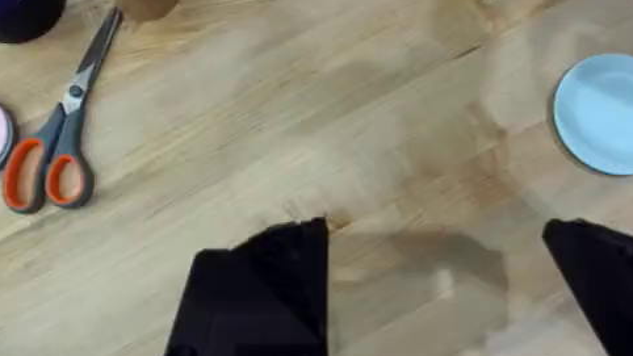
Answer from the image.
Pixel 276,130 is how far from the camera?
446 millimetres
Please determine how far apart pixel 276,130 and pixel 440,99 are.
156 millimetres
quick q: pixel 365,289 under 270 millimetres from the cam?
no
